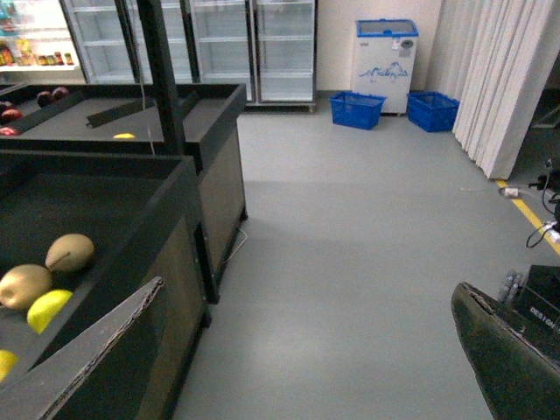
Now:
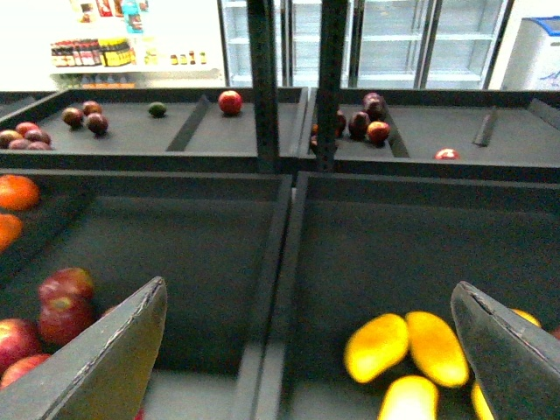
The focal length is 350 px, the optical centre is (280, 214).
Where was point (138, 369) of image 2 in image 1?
on the gripper
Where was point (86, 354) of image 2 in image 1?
on the gripper
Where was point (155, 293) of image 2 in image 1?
on the gripper
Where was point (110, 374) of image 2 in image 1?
on the gripper
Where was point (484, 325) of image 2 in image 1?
on the gripper
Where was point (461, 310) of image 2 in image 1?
on the gripper
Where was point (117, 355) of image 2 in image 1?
on the gripper
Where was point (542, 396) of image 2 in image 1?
on the gripper
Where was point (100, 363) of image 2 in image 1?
on the gripper
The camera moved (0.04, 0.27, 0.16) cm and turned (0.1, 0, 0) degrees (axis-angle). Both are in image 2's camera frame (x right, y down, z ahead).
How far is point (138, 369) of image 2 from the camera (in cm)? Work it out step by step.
Same point in image 1: it moves with the camera, so can't triangulate
Depth: about 8.3 cm
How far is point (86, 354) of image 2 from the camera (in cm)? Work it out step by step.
Same point in image 1: it moves with the camera, so can't triangulate
Depth: about 6.8 cm
